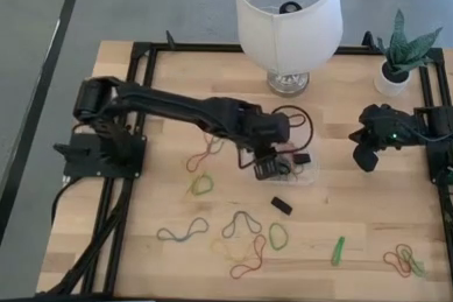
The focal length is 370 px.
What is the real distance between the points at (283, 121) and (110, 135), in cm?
39.1
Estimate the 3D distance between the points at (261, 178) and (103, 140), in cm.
37.7
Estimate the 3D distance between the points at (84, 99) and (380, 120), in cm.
58.6
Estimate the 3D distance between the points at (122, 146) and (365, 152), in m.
0.581
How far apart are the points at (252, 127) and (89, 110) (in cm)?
30.3
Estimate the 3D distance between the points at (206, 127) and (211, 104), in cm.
4.6
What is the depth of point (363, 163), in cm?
85.8
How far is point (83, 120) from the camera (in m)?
0.683
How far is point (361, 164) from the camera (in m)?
0.867
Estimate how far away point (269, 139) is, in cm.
76.1
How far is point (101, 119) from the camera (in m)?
0.675
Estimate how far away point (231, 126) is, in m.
0.713
